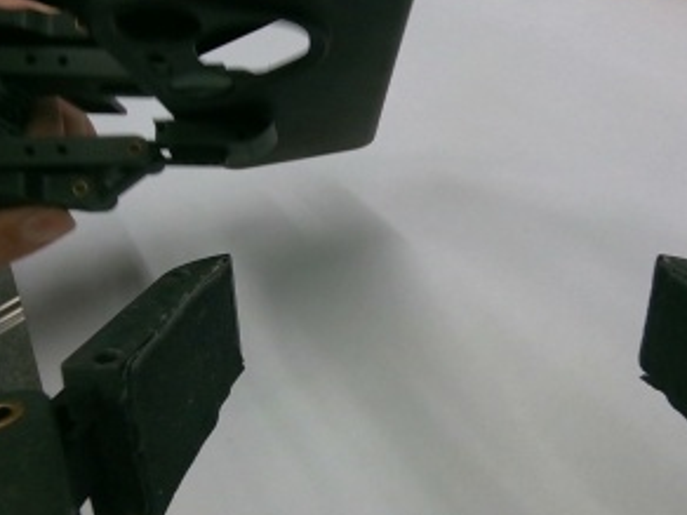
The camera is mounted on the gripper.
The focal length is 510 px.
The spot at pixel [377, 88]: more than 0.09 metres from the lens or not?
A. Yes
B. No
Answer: A
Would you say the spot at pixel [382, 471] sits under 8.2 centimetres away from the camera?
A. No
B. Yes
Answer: A
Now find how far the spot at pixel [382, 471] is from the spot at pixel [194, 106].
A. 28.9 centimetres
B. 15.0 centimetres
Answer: B
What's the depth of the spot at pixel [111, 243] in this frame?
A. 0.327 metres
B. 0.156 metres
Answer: A
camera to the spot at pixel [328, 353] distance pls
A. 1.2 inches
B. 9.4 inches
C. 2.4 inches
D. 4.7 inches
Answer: B
